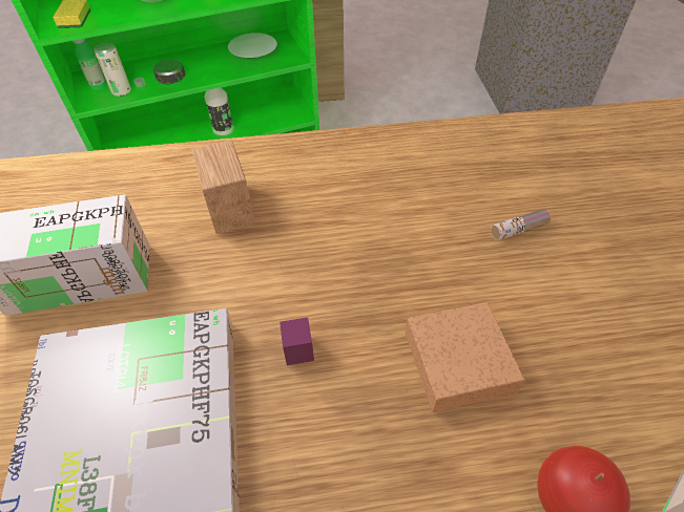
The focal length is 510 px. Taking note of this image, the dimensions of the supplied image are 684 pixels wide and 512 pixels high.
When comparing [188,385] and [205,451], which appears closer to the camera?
[205,451]

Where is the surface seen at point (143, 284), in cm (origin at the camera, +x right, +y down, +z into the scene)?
(-20.0, 2.9, 51.2)

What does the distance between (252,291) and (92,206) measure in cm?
17.4

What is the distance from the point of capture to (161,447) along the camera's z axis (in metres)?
0.390

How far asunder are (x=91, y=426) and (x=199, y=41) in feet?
4.697

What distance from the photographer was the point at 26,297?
490 mm

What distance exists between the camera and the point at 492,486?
0.396 metres

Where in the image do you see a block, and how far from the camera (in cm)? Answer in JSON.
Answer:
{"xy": [224, 186], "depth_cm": 52.3}

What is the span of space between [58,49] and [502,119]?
1282 millimetres

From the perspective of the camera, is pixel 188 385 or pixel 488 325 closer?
pixel 188 385

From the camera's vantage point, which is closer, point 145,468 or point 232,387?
point 145,468

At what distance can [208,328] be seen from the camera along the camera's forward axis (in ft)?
1.500

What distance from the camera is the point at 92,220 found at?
0.479 metres

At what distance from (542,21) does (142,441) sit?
1849 millimetres

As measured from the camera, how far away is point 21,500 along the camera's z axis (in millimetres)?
368

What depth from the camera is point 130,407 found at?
0.411 m

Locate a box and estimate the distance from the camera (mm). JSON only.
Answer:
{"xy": [58, 255], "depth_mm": 457}

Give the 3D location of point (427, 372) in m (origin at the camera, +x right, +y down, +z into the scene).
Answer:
(0.072, 0.100, 0.429)

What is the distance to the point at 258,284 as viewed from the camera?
0.525 m
